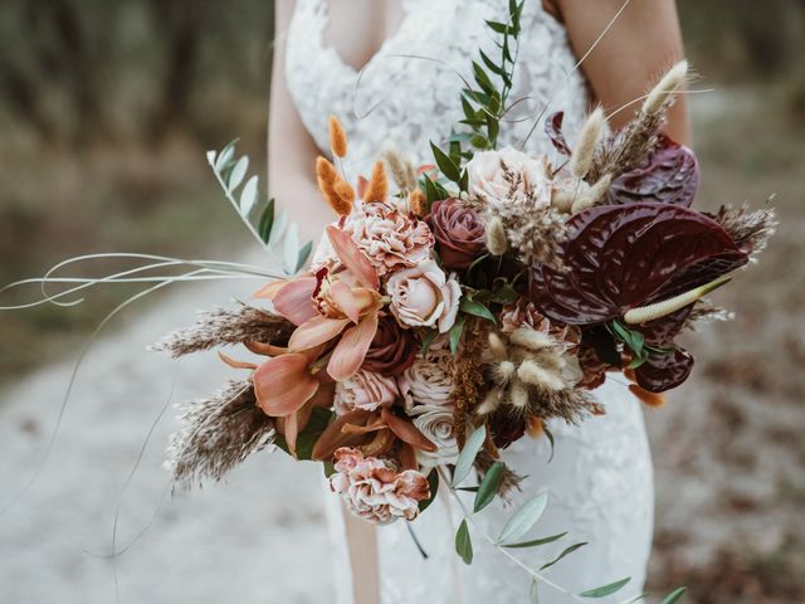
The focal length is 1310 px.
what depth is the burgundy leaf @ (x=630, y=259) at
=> 81.4 centimetres
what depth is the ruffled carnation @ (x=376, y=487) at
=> 82.3 centimetres
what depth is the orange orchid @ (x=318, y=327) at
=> 81.7 centimetres
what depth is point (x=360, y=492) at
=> 82.5 centimetres
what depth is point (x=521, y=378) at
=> 79.6 centimetres
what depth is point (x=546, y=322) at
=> 84.1 centimetres
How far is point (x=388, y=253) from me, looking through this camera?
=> 82.3 centimetres
